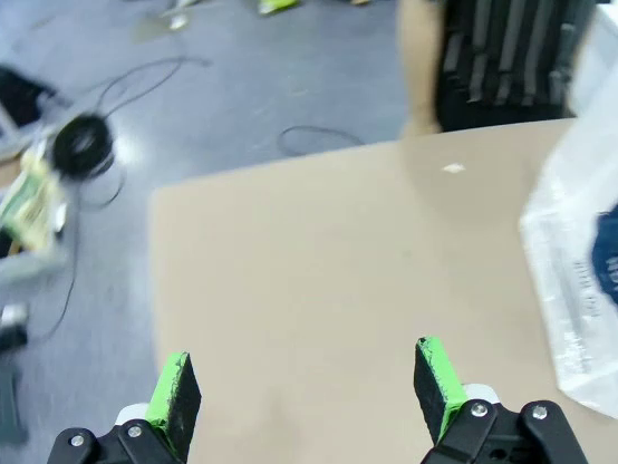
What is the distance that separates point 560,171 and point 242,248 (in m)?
0.446

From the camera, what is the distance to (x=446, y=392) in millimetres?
99

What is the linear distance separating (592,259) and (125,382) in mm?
1487

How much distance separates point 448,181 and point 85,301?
1509 mm

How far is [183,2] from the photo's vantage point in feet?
7.600

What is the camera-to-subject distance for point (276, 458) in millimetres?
388

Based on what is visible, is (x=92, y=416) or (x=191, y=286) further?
(x=92, y=416)

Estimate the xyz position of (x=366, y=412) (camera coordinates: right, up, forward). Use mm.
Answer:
(62, -198, 409)

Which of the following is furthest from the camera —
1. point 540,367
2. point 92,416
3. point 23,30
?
point 23,30

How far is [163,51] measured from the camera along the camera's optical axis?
2.124 meters

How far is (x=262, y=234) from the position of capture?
1.680ft

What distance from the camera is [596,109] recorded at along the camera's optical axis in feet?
1.309

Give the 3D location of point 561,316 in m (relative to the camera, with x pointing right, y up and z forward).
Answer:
(0.325, -0.104, 0.440)

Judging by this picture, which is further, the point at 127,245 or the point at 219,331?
the point at 127,245

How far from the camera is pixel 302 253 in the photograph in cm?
49.9

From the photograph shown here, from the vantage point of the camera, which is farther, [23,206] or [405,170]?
[23,206]

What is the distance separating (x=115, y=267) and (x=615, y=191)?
165.2 cm

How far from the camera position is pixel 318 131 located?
5.786 feet

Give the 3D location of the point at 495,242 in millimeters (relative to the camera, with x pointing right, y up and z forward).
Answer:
(246, -11, 493)

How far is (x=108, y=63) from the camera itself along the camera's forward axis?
2.119 meters

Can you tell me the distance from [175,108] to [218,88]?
9.29 inches

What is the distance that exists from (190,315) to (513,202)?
460 mm

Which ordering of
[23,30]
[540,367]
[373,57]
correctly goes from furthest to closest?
[23,30] > [373,57] > [540,367]
